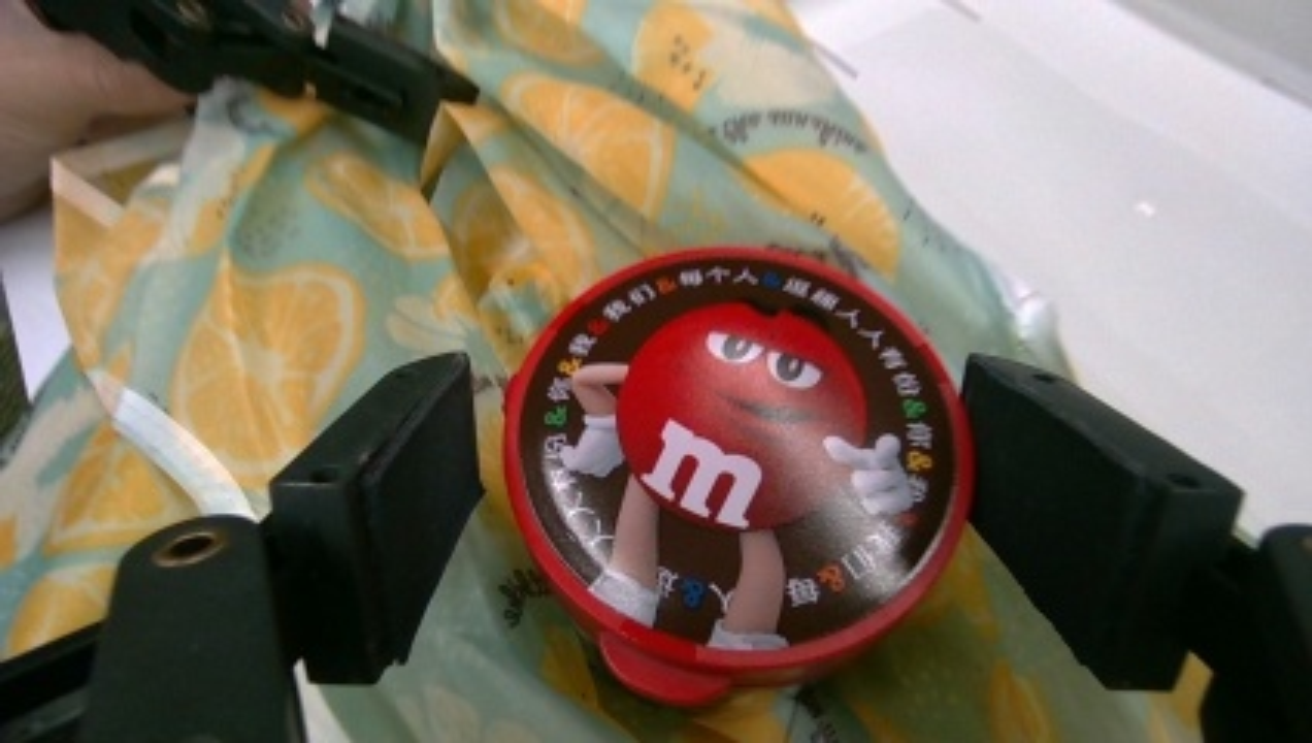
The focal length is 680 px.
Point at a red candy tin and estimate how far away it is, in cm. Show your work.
Position in the image: (741, 438)
Opposite edges: (615, 277), (862, 648)
Size in pixels = sqrt((862 - 615)^2 + (648 - 277)^2) = 446 px
Real size ≈ 5.5 cm
Distance from the camera = focal length * real size / size in pixels = 680 * 5.5 / 446 = 8.4 cm
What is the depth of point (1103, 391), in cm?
17.6
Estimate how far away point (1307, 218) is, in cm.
20.4
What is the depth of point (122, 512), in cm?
12.6
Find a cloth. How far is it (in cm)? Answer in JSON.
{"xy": [320, 255], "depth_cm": 14.0}
